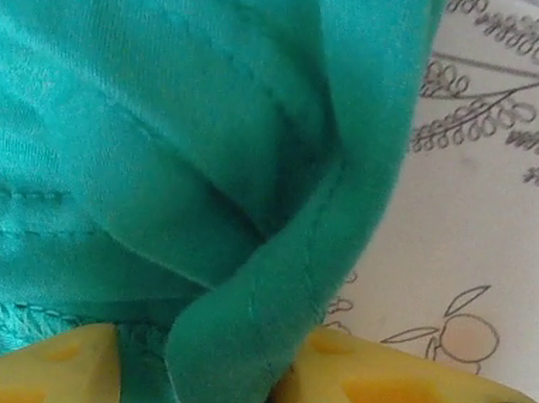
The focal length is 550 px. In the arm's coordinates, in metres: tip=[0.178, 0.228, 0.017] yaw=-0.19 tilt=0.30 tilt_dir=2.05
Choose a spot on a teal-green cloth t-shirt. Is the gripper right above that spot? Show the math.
Teal-green cloth t-shirt: at (78, 59)
Where the gripper would land: (194, 347)
Gap right in the picture ≈ -0.015 m
Gap up in the picture ≈ 0.049 m
Picture right, in the arm's axes = (cos(yaw), sin(yaw)) = (cos(-0.19), sin(-0.19)) = (0.982, -0.189)
Picture up, in the arm's axes = (-sin(yaw), cos(yaw)) = (0.189, 0.982)
Move = gap right × picture right + gap up × picture up = -0.015 × (0.982, -0.189) + 0.049 × (0.189, 0.982) = (-0.005, 0.051) m
Target = tip + move = (0.178, 0.228) + (-0.005, 0.051) = (0.173, 0.279) m
Length of the move = √((-0.005)² + 0.051²) = 0.051 m
Lined up (within 0.02 m)? 0.051 ≥ 0.02, so no
